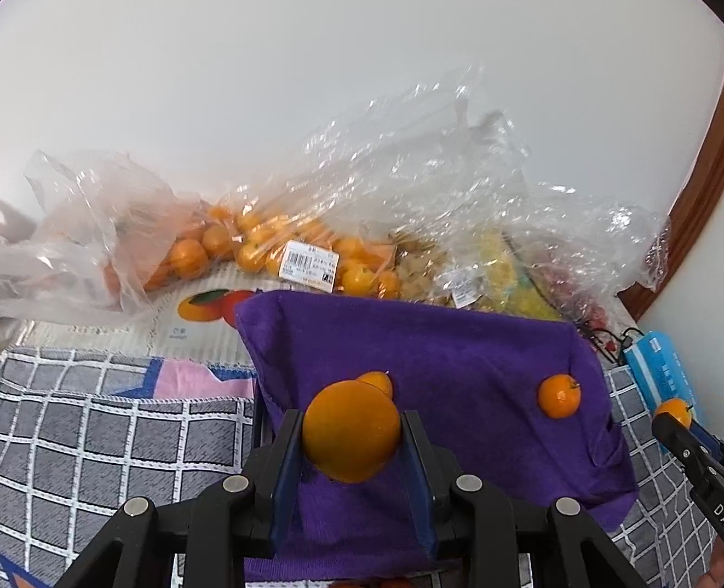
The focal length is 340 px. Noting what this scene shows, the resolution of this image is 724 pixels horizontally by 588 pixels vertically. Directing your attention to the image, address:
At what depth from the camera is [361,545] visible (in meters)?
0.166

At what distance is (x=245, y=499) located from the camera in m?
0.064

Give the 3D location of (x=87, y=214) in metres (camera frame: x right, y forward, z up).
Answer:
(-0.174, 0.159, 0.058)

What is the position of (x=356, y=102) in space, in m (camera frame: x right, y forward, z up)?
(-0.004, 0.313, 0.201)

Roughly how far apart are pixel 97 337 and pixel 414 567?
1.001 feet

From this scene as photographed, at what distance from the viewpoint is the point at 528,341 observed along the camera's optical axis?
31.8 centimetres

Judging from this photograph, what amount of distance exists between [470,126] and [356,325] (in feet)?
0.858

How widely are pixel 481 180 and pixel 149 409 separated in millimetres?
369

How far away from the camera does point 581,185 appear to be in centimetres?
39.7

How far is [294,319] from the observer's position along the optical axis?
267mm

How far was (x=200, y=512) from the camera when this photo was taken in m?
0.056

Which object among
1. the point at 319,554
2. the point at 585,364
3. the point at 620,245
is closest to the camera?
the point at 319,554

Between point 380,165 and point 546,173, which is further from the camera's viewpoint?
point 546,173

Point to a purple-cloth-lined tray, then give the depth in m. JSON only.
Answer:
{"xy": [455, 370], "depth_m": 0.290}

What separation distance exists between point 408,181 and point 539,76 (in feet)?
0.721

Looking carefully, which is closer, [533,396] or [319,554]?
[319,554]

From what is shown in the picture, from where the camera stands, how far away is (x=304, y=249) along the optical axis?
31.8 cm

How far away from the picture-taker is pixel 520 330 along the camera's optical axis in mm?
315
